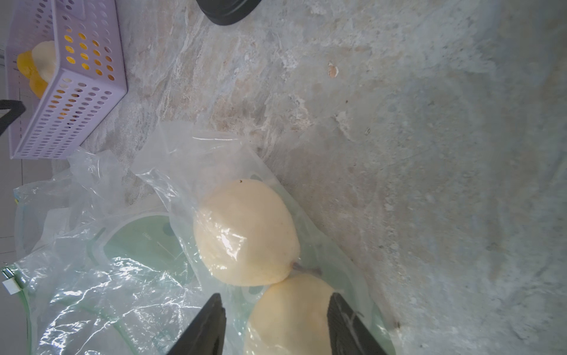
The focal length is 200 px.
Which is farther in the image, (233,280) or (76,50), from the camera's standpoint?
(76,50)

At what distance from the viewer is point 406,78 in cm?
13.6

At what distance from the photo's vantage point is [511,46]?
11.1cm

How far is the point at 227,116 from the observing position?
0.219m

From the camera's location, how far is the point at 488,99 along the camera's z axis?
116 mm

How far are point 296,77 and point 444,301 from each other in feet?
0.620

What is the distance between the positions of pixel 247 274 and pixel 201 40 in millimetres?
257

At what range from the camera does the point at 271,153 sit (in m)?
0.191

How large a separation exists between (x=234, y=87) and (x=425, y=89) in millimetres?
172

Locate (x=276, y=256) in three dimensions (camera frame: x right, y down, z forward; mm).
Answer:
(1, 40, 125)

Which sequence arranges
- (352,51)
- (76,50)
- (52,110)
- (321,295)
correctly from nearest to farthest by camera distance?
(321,295)
(352,51)
(76,50)
(52,110)

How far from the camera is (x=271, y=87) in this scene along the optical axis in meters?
0.191

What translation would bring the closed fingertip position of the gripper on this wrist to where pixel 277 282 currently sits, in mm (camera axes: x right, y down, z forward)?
(1, 8, 37)

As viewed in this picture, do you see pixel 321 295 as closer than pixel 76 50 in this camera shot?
Yes

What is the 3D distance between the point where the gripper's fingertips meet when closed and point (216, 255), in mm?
50

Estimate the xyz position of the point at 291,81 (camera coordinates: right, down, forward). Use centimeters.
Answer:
(1.5, -9.0, 18.0)

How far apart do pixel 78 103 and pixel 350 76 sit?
413 mm

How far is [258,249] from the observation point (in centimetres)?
12.1

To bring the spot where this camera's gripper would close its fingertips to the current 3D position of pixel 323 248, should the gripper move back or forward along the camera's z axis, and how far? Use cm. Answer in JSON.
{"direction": "forward", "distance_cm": 6.9}

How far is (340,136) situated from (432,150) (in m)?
0.061

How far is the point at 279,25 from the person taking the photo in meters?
0.187

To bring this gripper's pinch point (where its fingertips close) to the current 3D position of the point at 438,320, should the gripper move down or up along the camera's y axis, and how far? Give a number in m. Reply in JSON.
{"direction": "down", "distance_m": 0.028}

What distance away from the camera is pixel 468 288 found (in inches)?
4.73

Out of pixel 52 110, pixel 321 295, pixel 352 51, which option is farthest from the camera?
pixel 52 110

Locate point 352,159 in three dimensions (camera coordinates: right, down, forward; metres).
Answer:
(0.060, -0.020, 0.154)

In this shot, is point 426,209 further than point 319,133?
No

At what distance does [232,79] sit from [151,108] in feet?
0.524
